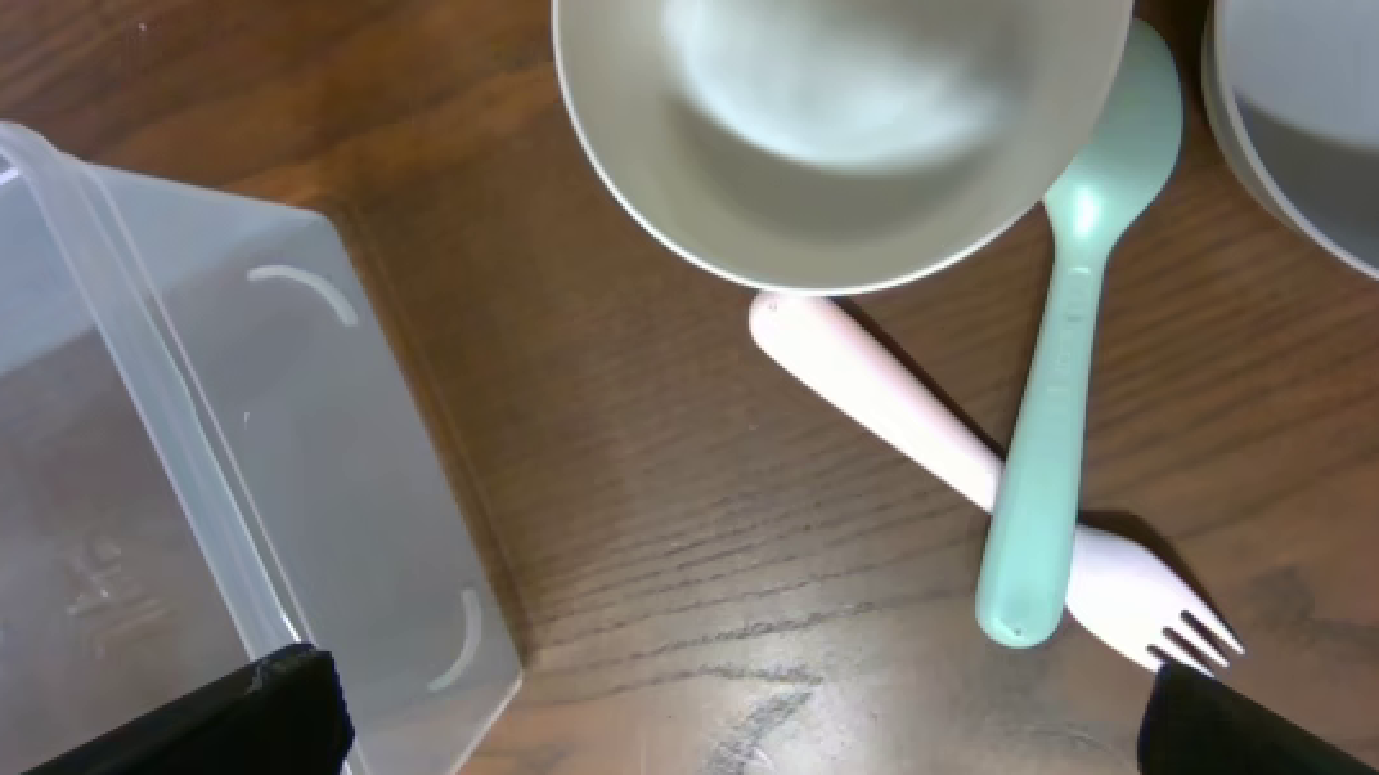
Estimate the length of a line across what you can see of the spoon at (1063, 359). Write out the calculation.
True span ≈ 15.7 cm
Opposite edges: (994, 639), (1147, 27)
Span in pixels = sqrt((1147 - 994)^2 + (639 - 27)^2) = 631 px
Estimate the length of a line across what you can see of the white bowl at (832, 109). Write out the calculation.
True span ≈ 11.2 cm
Opposite edges: (575, 126), (1092, 126)
Span in pixels = 1092 - 575 = 517 px
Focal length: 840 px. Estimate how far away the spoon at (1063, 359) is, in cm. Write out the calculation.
Depth = focal length * true span / span in pixels = 840 * 15.7 / 631 = 20.9 cm
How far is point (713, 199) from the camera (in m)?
0.22
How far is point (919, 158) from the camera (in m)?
0.22
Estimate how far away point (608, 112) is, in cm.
19.7
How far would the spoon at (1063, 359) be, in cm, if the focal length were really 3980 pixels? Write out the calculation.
Depth = focal length * true span / span in pixels = 3980 * 15.7 / 631 = 99.0 cm
